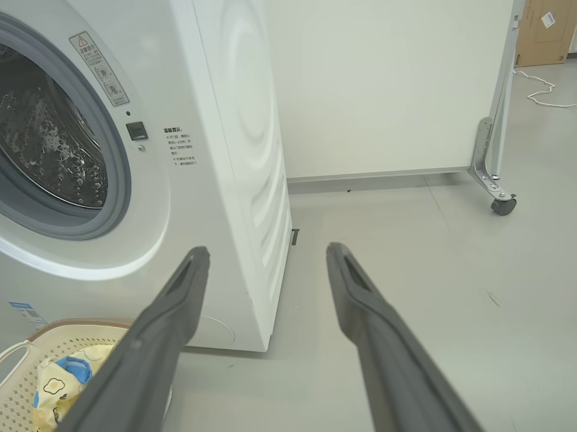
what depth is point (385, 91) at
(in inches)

approx. 34.2 in

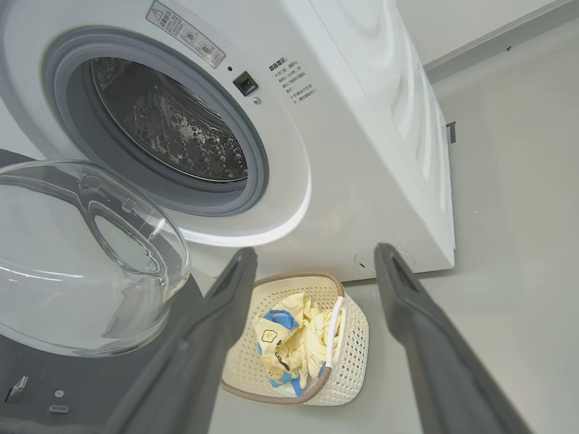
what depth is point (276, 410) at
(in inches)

approx. 24.1 in

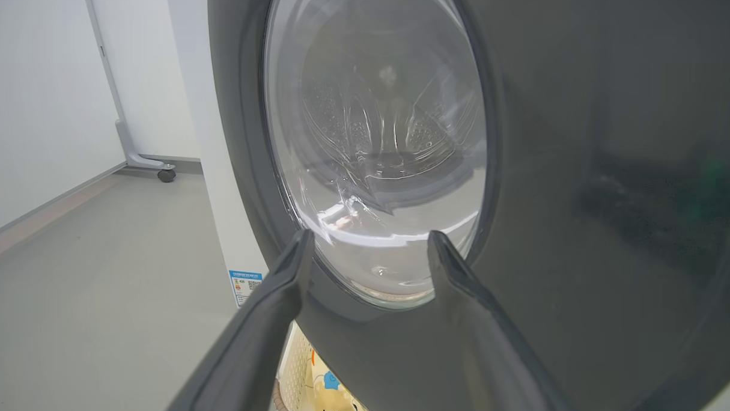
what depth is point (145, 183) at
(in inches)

approx. 45.5 in

